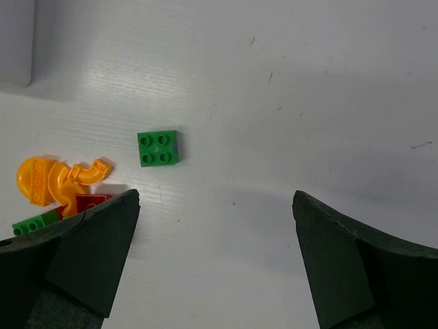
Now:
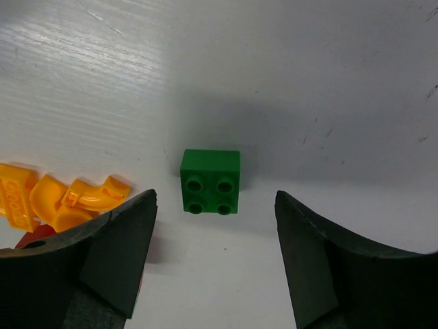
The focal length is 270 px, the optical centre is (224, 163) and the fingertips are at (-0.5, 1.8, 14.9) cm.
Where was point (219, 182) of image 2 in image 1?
[158, 136]
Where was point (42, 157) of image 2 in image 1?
[63, 149]
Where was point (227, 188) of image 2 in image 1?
[162, 140]
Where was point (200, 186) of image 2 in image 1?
[147, 140]
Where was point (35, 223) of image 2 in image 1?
[46, 200]
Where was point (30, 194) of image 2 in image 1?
[49, 174]
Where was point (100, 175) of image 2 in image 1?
[94, 159]
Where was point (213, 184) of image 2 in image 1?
[155, 138]
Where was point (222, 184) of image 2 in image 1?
[160, 137]
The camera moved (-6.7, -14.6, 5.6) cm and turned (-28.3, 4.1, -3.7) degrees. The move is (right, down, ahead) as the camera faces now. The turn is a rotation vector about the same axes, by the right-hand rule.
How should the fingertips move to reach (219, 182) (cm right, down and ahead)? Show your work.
Same point in image 1: (158, 136)
Lens distortion: small
Without the rotation = (158, 136) rotated by (28.3, -4.1, 3.7) degrees = (128, -28)
Disparity in y = -28 - 182 = -210 px
Pixels from centre = -28 - 163 = -191 px
Depth = (focal length * move down - pixels from centre * move ahead) / disparity = (270 * (-14.6) - (-191) * 5.6) / (-210) = (-3942 - (-1069.6)) / (-210) = -2872.4 / (-210) = 13.7 cm
Right of the camera = (x - centre x) * depth / focal length = (219 - 224) * 13.7 / 270 = -0.3 cm
Down from the camera = (y - centre y) * depth / focal length = (182 - 163) * 13.7 / 270 = 1.0 cm
From the fingertips = (right, down, depth) - fingertips = (-0.3, 1.0, 13.7) - (-0.5, 1.8, 14.9) = (0.2, -0.8, -1.2) cm
Between the fingers? maybe
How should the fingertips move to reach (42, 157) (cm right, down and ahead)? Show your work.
Same point in image 1: (63, 149)
Lens distortion: small
Without the rotation = (63, 149) rotated by (28.3, -4.1, 3.7) degrees = (8, -21)
Disparity in y = -21 - 157 = -178 px
Pixels from centre = -21 - 163 = -184 px
Depth = (focal length * move down - pixels from centre * move ahead) / disparity = (270 * (-14.6) - (-184) * 5.6) / (-178) = (-3942 - (-1030.4)) / (-178) = -2911.6 / (-178) = 16.4 cm
Right of the camera = (x - centre x) * depth / focal length = (42 - 224) * 16.4 / 270 = -11.1 cm
Down from the camera = (y - centre y) * depth / focal length = (157 - 163) * 16.4 / 270 = -0.4 cm
From the fingertips = (right, down, depth) - fingertips = (-11.1, -0.4, 16.4) - (-0.5, 1.8, 14.9) = (-10.6, -2.2, 1.5) cm
Between the fingers? no
